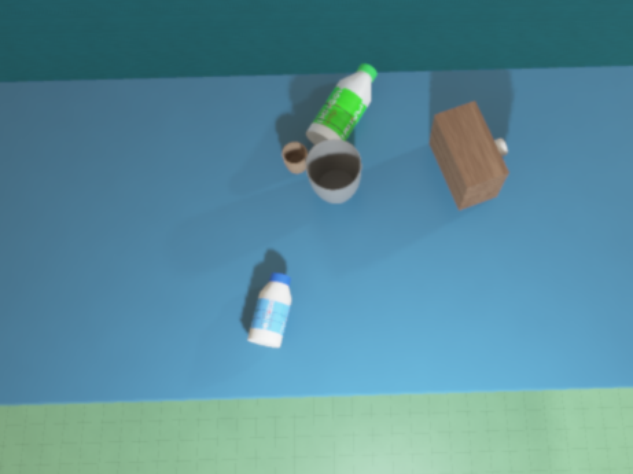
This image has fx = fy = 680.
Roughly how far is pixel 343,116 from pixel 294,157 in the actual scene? 10 centimeters
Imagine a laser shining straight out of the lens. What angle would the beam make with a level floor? 72°
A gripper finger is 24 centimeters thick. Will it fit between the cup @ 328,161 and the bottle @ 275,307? no
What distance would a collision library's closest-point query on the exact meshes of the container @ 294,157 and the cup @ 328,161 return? 2 centimeters
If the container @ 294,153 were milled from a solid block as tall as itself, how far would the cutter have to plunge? 4 centimeters
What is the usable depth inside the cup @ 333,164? 8 centimeters
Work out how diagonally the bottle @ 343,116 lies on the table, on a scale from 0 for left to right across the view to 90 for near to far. 59°
